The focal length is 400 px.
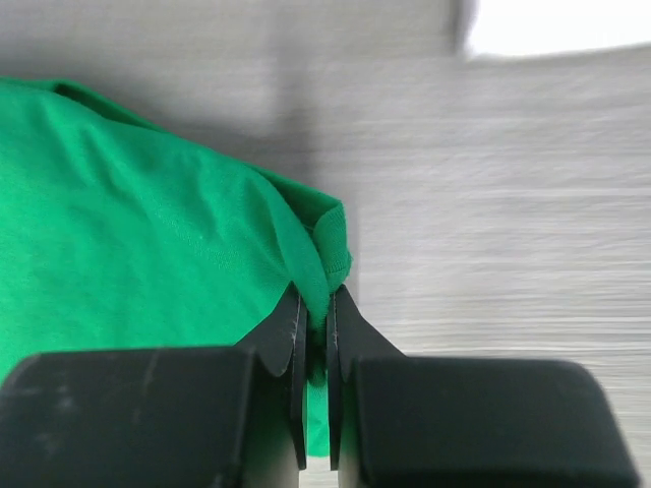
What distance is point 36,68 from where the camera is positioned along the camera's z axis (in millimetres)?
173

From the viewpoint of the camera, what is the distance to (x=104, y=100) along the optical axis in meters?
0.16

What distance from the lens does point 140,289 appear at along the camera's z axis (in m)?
0.19

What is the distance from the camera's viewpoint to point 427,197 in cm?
19.6

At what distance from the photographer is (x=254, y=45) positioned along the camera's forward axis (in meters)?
0.17

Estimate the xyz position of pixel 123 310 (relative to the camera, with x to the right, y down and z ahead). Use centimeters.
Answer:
(-9.9, 3.3, 19.2)

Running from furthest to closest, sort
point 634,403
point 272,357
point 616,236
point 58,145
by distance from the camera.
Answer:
point 634,403
point 616,236
point 58,145
point 272,357

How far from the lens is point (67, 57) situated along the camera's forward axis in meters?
0.17

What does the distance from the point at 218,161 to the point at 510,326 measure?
0.18 meters

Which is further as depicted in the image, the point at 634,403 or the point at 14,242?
the point at 634,403

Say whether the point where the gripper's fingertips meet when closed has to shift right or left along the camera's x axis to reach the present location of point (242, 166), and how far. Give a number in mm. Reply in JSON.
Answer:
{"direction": "left", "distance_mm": 31}

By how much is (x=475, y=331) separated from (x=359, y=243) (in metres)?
0.09

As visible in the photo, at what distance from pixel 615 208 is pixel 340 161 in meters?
0.14

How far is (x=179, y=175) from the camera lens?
16.3 centimetres

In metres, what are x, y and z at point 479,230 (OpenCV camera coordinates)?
(0.078, -0.007, 0.202)

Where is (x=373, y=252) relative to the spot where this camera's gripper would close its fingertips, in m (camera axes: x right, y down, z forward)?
(0.027, -0.013, 0.057)

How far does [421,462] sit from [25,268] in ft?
0.70

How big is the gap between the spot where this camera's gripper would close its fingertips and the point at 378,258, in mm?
66

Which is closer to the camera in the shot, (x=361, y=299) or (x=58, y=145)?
(x=58, y=145)

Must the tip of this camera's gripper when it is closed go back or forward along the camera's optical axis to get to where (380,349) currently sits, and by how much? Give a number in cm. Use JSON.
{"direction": "back", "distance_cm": 6.4}

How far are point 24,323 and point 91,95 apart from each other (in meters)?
0.12

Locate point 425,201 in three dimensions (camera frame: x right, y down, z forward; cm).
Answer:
(4.9, -2.1, 19.6)

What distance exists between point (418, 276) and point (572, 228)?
0.08 m

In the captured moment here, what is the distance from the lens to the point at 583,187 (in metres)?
0.20

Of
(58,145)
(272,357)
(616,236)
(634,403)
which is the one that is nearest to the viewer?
(272,357)

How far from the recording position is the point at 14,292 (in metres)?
0.19

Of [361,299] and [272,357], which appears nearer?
[272,357]
